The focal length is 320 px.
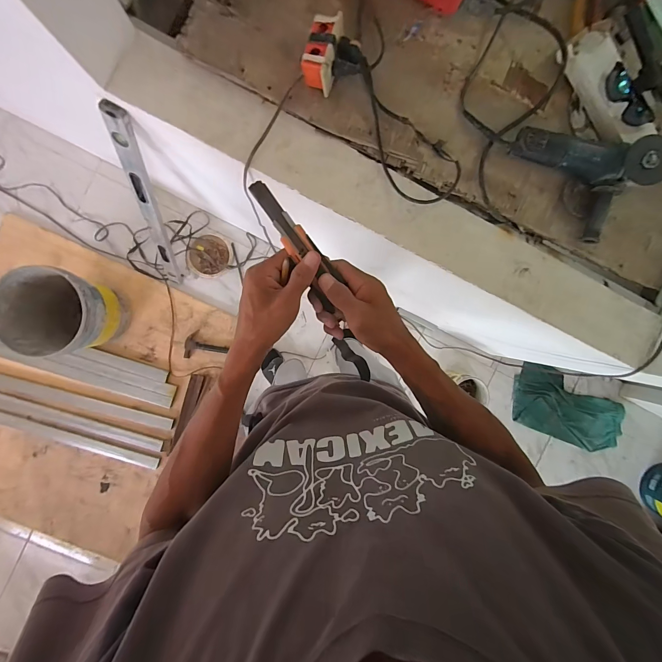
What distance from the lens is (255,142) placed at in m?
0.67

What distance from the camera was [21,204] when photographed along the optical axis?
4.247 feet

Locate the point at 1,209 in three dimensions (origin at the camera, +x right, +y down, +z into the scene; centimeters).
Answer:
(-134.5, -49.4, 128.8)

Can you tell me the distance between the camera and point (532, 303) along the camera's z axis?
72.5 cm

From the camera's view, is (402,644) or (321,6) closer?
(402,644)

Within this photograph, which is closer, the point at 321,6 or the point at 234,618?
the point at 234,618

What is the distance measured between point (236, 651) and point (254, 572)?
4.6 centimetres

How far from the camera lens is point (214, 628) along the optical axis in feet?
0.66

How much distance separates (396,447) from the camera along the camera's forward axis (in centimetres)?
35.7

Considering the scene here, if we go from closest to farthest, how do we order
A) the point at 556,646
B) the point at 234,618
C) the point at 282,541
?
the point at 556,646 < the point at 234,618 < the point at 282,541

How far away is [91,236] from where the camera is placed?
1317 mm

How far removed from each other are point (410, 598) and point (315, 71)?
2.555ft

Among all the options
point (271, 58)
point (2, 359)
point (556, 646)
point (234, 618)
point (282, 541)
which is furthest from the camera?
point (2, 359)

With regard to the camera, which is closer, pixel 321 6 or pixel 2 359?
pixel 321 6

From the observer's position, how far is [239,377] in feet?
1.15

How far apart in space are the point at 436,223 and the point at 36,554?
6.826ft

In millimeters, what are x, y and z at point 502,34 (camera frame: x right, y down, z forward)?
(376, -652, 694)

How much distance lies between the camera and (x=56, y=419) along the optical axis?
4.465 feet

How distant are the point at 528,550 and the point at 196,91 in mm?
874

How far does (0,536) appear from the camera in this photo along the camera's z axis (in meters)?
1.34

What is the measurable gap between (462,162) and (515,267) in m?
0.26

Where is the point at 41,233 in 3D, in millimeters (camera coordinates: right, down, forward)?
(-1196, -401, 1306)

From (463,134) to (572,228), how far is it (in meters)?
0.32
